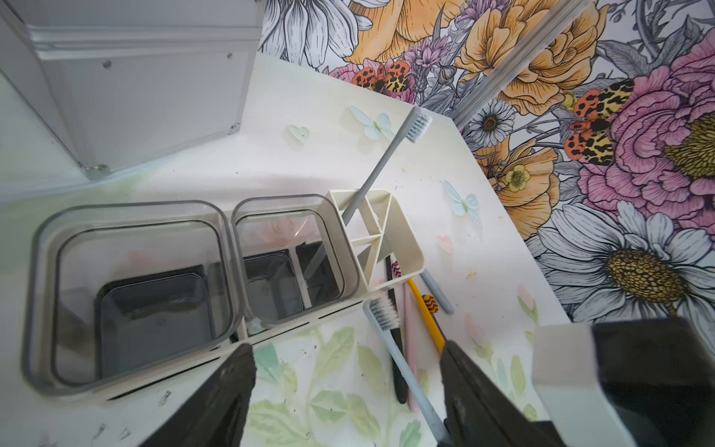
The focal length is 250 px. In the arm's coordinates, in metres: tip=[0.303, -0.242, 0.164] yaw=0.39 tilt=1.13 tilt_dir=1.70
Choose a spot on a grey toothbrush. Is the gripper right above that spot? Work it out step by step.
Grey toothbrush: at (377, 171)
Spot straight below the gripper: (258, 380)
Gap right in the picture ~ 0.036 m
Gap up in the picture ~ 0.127 m
Picture right, in the arm's axes = (cos(yaw), sin(yaw)) = (cos(0.39), sin(0.39)) = (0.925, 0.380)
Picture up, in the arm's axes = (-sin(yaw), cos(yaw)) = (-0.380, 0.925)
Move = gap right * picture right + gap up * picture up = 0.036 * (0.925, 0.380) + 0.127 * (-0.380, 0.925) = (-0.015, 0.131) m
New position = tip + move = (0.303, -0.242) + (-0.015, 0.131) = (0.288, -0.111) m
Length of the move = sqrt((-0.015)**2 + 0.131**2) = 0.132 m
Lined up (within 0.02 m)? 0.132 >= 0.02, so no
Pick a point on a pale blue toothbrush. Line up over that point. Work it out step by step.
Pale blue toothbrush: at (402, 364)
Spot straight below the gripper: (258, 380)
Gap right in the picture ~ 0.067 m
Gap up in the picture ~ 0.005 m
Picture right, in the arm's axes = (cos(yaw), sin(yaw)) = (cos(0.39), sin(0.39)) = (0.925, 0.380)
Picture up, in the arm's axes = (-sin(yaw), cos(yaw)) = (-0.380, 0.925)
Move = gap right * picture right + gap up * picture up = 0.067 * (0.925, 0.380) + 0.005 * (-0.380, 0.925) = (0.060, 0.030) m
New position = tip + move = (0.303, -0.242) + (0.060, 0.030) = (0.363, -0.212) m
Length of the move = sqrt(0.060**2 + 0.030**2) = 0.067 m
Lined up before the move (within 0.02 m)? 0.067 >= 0.02, so no
